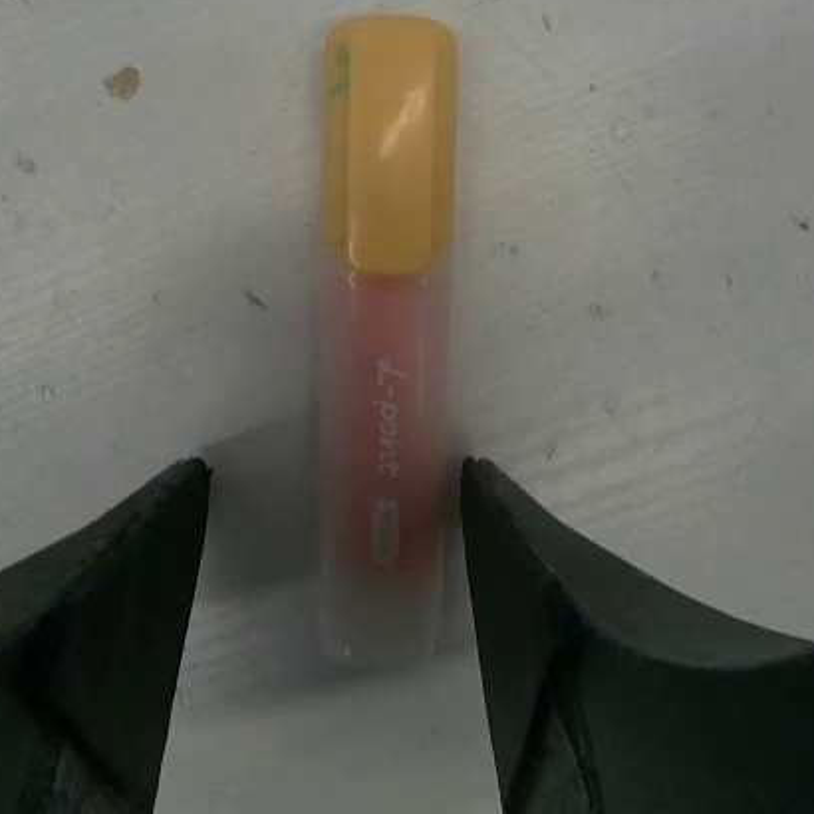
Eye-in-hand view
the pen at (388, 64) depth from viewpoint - 12.9 cm.
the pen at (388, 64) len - 12.0 cm.
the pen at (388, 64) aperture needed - 2.3 cm.
